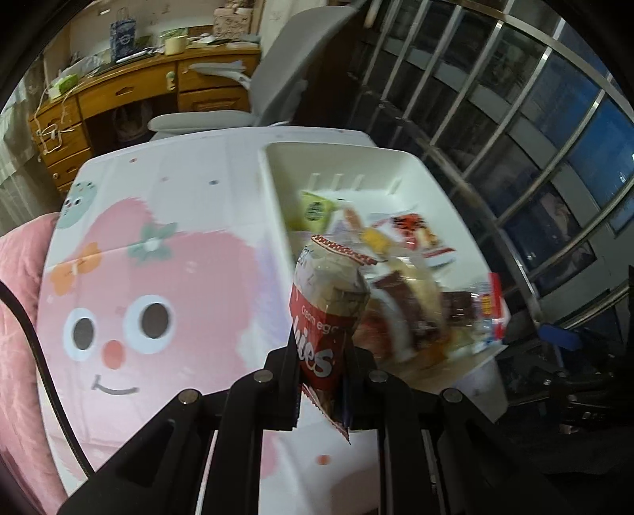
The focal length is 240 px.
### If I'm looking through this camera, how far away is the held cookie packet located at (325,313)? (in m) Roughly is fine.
It's roughly 0.07m from the lens.

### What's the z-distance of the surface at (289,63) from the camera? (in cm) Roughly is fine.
Somewhere near 44cm.

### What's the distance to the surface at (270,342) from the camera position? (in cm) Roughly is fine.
It's about 25cm away.

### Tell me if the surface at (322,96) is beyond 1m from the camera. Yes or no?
No

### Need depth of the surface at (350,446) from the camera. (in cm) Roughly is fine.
I'd estimate 21cm.

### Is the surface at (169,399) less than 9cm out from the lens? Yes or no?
No

